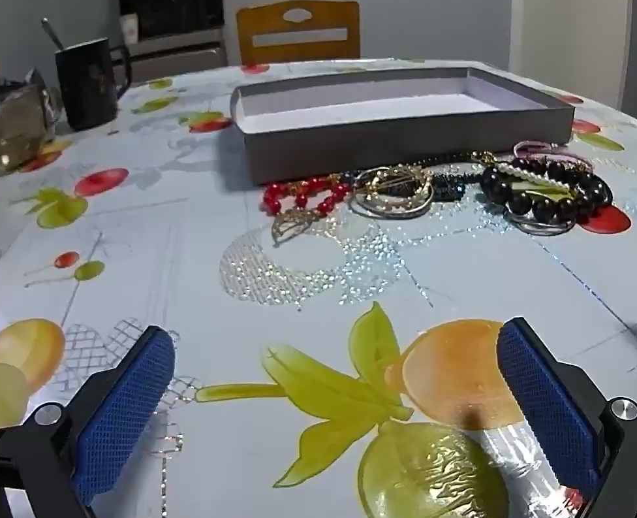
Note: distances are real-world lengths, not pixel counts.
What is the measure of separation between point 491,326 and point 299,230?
0.375 feet

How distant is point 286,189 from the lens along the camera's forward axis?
25.2cm

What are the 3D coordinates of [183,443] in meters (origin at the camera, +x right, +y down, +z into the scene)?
(-0.044, 0.061, 0.116)

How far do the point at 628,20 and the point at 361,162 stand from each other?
95.15 inches

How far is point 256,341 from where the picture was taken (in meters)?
0.154

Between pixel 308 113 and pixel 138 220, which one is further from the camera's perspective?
pixel 308 113

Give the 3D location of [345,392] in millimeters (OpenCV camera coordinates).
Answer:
(9, 46, 132)

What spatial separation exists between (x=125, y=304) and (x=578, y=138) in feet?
1.335

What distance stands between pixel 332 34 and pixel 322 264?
1.272 meters

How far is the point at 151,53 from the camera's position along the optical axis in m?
1.048

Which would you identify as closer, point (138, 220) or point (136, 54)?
point (138, 220)

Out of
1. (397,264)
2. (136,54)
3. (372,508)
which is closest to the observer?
(372,508)

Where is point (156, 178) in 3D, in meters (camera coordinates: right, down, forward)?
(-0.129, -0.062, 0.297)

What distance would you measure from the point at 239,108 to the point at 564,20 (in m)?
2.054

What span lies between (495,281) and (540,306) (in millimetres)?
25

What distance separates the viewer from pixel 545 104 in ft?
1.076

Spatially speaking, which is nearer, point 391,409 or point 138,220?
point 391,409

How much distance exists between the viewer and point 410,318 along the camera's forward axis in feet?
0.522

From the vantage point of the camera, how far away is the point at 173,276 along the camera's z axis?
19.1cm

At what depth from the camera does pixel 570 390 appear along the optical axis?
7.4 centimetres

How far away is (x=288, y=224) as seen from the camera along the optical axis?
0.226m

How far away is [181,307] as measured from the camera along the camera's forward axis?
0.563ft

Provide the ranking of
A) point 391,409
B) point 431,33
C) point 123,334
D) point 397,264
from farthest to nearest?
point 431,33 → point 397,264 → point 123,334 → point 391,409
